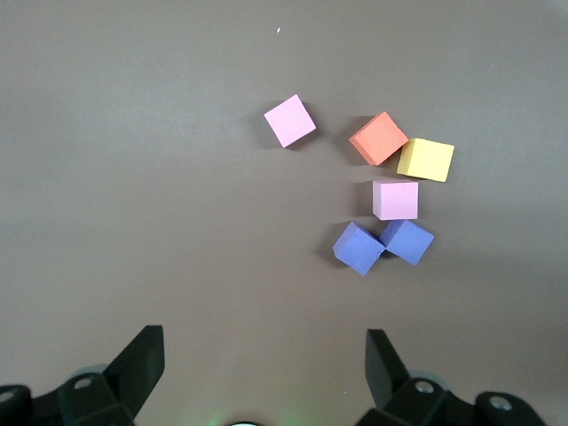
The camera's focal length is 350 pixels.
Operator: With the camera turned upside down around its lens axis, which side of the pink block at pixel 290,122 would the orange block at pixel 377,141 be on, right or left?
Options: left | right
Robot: left
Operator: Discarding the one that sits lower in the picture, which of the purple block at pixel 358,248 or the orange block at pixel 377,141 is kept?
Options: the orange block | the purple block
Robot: the orange block
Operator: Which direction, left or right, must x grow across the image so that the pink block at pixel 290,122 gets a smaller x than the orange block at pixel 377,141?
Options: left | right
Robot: right
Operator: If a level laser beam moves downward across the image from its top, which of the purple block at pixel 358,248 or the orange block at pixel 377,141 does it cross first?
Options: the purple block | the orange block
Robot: the orange block
